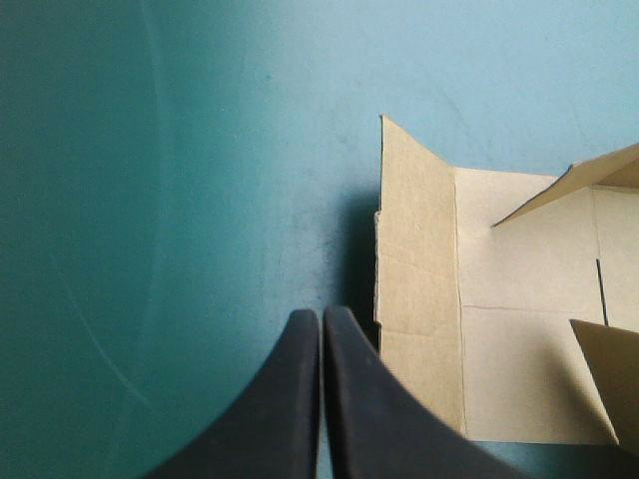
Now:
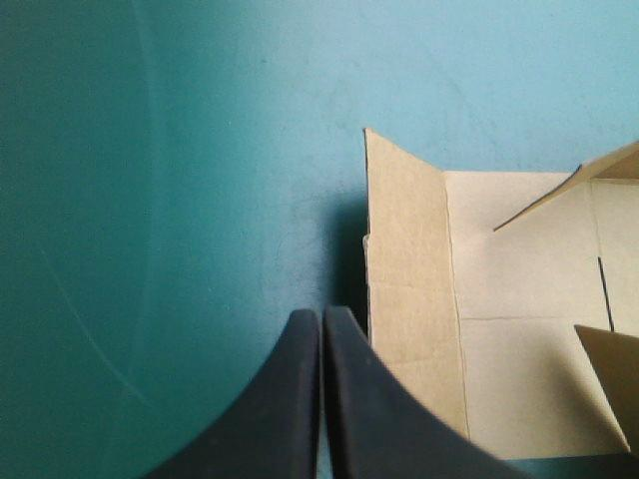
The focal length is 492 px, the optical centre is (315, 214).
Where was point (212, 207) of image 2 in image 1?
[216, 216]
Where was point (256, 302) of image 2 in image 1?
[257, 309]
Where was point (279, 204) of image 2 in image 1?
[281, 214]
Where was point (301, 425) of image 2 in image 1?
on the gripper
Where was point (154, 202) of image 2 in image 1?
[160, 210]
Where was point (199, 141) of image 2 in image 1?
[205, 152]
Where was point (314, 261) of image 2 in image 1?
[314, 271]
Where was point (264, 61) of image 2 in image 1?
[269, 77]
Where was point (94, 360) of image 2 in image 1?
[98, 363]
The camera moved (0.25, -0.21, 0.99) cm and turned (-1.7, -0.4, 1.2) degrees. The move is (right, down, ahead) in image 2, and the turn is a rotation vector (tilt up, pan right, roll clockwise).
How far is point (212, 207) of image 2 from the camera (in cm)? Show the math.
Same point in image 1: (216, 216)
Lens distortion: small
Without the rotation = (216, 216) rotated by (1.7, 0.4, -1.2) degrees = (219, 203)
Disparity in x = 219 − 212 = 7 px, too small to triangulate
Depth by eye ≈ 29.2 cm
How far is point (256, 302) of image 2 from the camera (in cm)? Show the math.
Same point in image 1: (257, 309)
Lens distortion: small
Without the rotation = (257, 309) rotated by (1.7, 0.4, -1.2) degrees = (263, 295)
Disparity in x = 263 − 256 = 7 px, too small to triangulate
Depth by eye ≈ 27.7 cm
